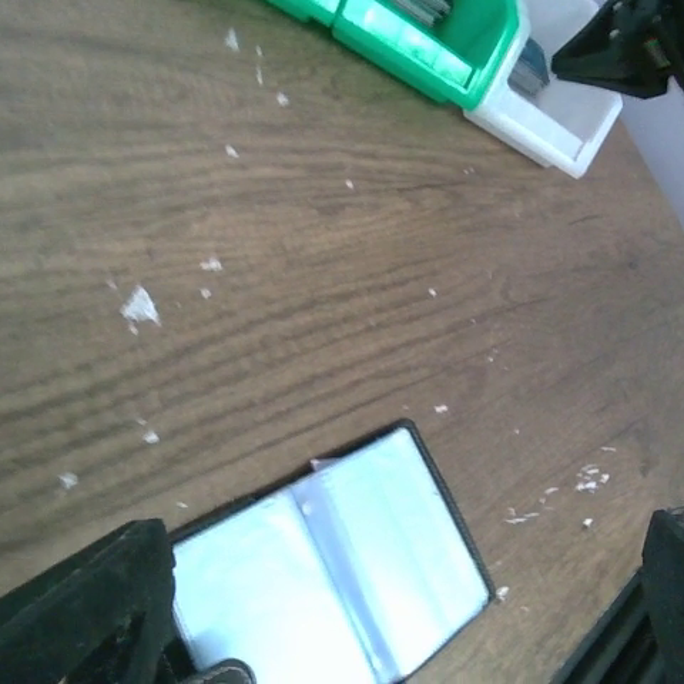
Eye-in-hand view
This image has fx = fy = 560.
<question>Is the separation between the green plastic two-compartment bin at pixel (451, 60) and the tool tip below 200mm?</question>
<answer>No.</answer>
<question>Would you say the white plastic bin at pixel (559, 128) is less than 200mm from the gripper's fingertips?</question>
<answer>No.</answer>
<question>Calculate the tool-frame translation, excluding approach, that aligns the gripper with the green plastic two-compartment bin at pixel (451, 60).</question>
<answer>Right: 32mm, up: 90mm.</answer>
